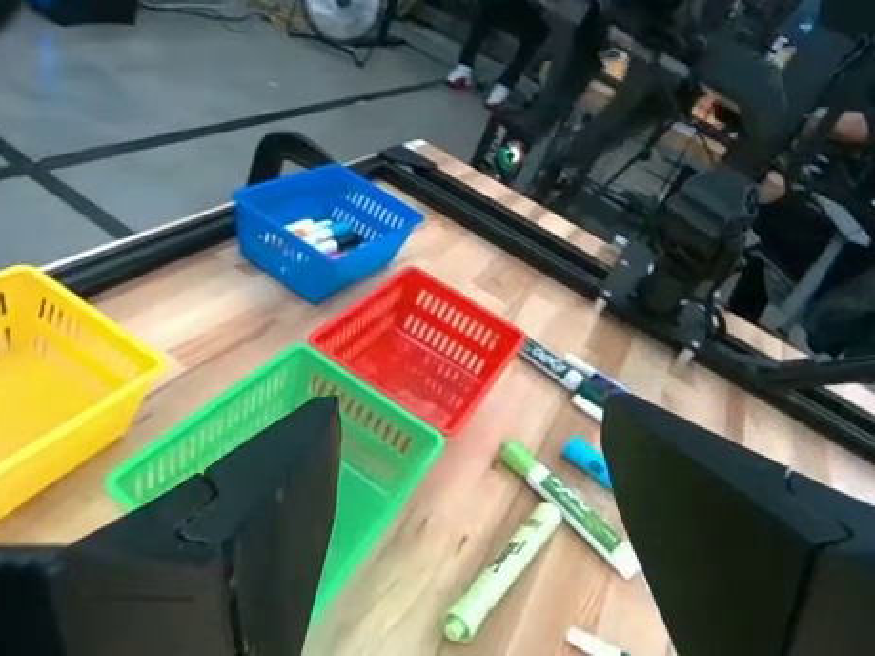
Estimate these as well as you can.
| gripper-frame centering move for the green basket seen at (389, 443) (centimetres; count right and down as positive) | (-3.1, 14.7) |
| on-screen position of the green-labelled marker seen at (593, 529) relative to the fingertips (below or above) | below |
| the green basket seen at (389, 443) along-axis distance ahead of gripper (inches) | 9.3 |
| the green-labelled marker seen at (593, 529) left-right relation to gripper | right |
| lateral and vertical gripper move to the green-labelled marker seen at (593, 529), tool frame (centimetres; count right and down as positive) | (10.5, 21.8) |
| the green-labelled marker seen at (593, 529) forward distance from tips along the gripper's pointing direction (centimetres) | 24.4 |
